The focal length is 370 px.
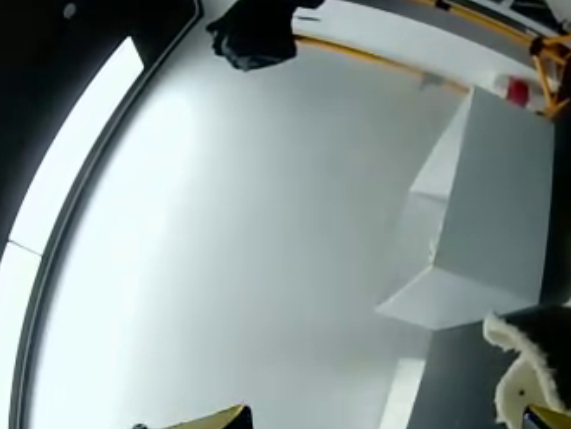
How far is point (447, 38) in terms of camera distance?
1.84 m

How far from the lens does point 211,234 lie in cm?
176.2

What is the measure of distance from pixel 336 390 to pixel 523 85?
2036mm

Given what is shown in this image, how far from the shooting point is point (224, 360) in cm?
155.9

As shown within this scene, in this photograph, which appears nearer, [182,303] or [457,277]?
[457,277]

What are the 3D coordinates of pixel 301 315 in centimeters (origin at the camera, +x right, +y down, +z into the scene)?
(6.6, 44.5, 158.6)

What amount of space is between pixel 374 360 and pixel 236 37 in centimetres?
151.5

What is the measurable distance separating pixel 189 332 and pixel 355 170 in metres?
1.11

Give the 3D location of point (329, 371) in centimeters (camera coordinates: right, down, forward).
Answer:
(17.4, 67.9, 149.1)

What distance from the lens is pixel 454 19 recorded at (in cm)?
185.6

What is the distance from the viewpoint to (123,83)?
1.81 meters

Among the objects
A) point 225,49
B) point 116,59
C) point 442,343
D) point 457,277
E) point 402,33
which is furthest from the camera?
point 402,33

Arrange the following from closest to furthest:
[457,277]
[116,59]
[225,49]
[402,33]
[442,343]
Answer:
1. [457,277]
2. [442,343]
3. [225,49]
4. [116,59]
5. [402,33]

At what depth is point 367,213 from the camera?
1708 mm

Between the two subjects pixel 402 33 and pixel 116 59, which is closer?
pixel 116 59

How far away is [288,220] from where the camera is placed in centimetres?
173.9

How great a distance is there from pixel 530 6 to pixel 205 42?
212.5cm

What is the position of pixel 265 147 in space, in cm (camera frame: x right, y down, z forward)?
(-11.3, -34.4, 188.9)

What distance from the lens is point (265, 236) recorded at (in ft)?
5.66

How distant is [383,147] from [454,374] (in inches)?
57.61

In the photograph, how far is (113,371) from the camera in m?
1.59

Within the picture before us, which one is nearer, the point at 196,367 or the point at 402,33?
the point at 196,367

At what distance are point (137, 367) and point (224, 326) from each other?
510 mm
